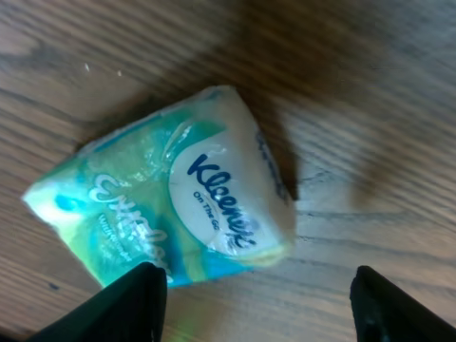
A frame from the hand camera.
1. How far do the fingertips need to slide left or right to match up with the Kleenex pack? (Unit: centimetres) Use signs: + is right.
-2.3
2. At what distance from the camera does the Kleenex pack appear? (Unit: centimetres)
8.6
